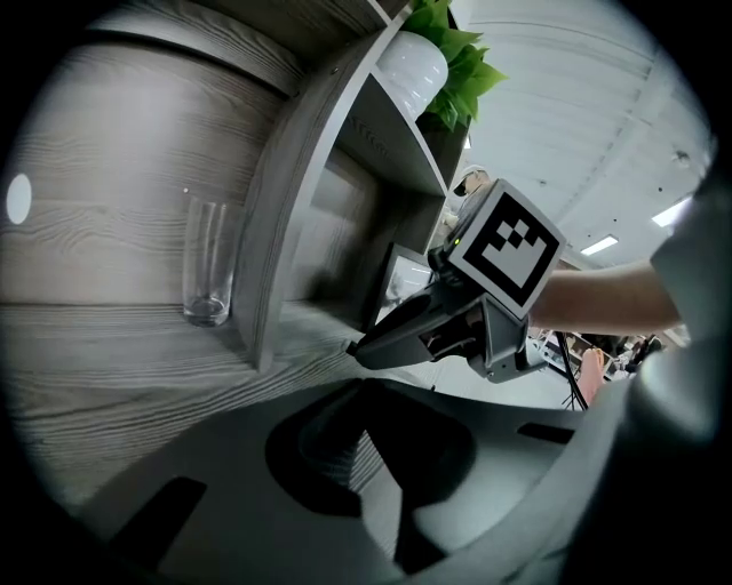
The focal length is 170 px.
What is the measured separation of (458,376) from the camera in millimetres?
241

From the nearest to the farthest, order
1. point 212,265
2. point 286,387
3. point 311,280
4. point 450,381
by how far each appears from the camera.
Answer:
point 286,387 < point 212,265 < point 450,381 < point 311,280

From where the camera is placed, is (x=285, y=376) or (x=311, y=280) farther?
(x=311, y=280)

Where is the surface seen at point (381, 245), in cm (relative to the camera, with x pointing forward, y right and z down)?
(34.8, 3.6, -8.9)

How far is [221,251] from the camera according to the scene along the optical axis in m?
0.161

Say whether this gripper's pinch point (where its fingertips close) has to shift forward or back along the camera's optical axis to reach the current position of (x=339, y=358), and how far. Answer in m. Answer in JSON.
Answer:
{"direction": "forward", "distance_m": 0.087}

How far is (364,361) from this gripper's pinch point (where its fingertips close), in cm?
4.9

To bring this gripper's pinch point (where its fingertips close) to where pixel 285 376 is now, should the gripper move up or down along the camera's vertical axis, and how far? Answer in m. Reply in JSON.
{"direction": "down", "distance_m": 0.029}

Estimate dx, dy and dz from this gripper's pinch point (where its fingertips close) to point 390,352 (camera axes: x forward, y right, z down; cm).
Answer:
(2.6, 1.4, 0.0)

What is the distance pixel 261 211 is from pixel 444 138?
363mm

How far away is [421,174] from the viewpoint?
0.225 meters

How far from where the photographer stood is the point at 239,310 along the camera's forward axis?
0.525 feet

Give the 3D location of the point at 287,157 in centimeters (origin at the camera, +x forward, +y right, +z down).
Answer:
(10.9, -5.9, -10.2)

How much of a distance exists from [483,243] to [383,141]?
184 mm

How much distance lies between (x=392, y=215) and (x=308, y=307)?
24.4 centimetres

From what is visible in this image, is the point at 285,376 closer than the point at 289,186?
No

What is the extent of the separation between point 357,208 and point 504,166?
3281 millimetres

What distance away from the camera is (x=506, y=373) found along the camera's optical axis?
114 mm

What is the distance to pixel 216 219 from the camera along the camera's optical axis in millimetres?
150

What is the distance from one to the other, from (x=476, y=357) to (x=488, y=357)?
35mm

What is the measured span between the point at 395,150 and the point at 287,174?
157mm

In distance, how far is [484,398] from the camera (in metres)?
0.201

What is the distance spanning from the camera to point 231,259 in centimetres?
16.7

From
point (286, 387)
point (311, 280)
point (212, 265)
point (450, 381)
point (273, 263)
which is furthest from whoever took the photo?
point (311, 280)

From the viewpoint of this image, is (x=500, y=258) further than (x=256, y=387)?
No

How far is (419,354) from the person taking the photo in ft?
0.414

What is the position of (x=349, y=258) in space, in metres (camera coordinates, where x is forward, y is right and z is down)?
(0.352, -0.030, -0.061)
